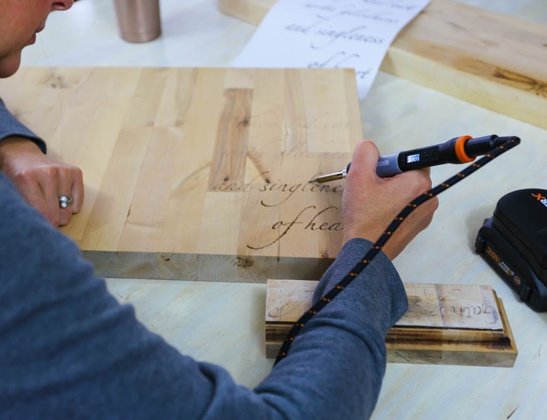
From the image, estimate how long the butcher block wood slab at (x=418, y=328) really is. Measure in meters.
~0.261 meters
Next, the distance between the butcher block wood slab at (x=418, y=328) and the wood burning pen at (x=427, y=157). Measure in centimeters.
~18.7 centimeters
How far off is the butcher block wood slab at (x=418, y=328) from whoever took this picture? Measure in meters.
~0.909 meters
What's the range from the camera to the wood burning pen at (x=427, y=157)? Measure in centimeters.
~94.6 centimeters
